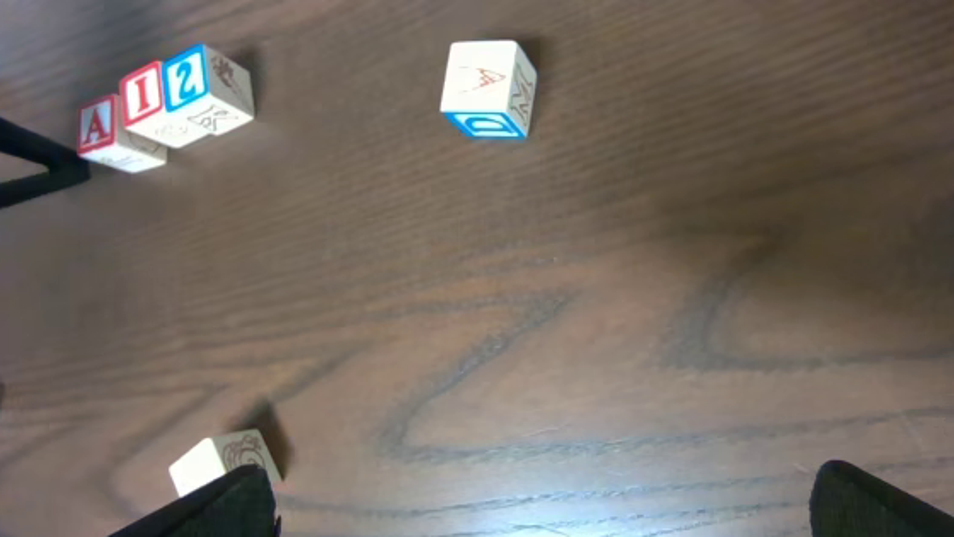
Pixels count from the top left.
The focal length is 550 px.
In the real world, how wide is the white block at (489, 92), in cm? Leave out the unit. 3.9
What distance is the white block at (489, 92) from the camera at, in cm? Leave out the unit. 22.3
